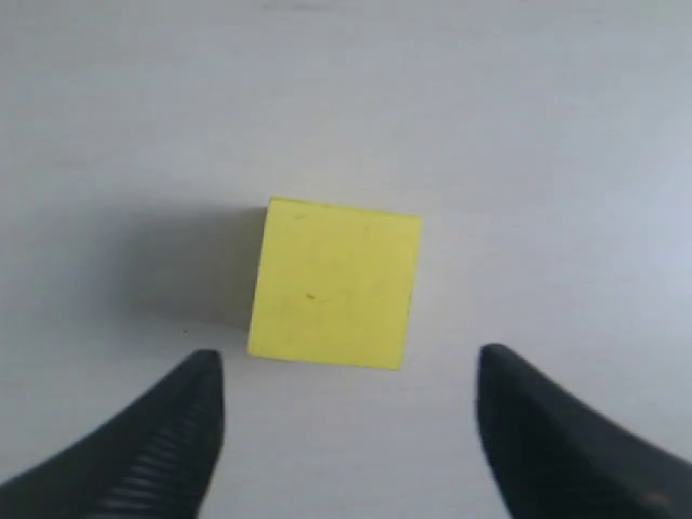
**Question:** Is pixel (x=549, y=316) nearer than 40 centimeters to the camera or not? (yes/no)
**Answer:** yes

